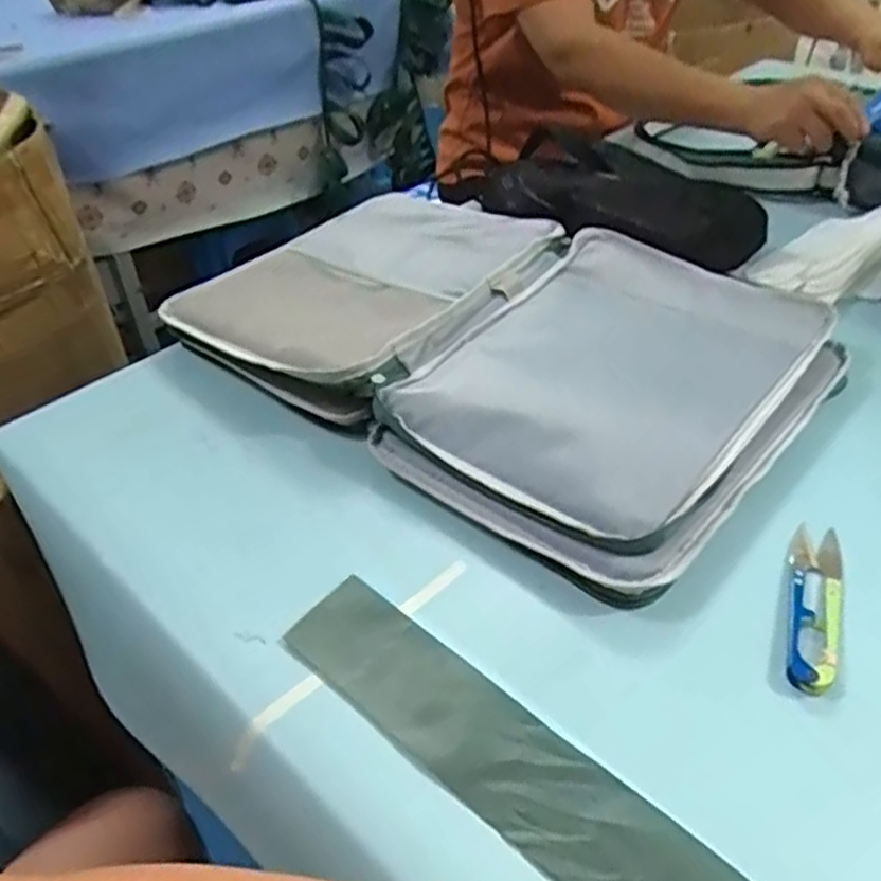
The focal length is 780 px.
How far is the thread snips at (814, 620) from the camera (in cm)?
43.7
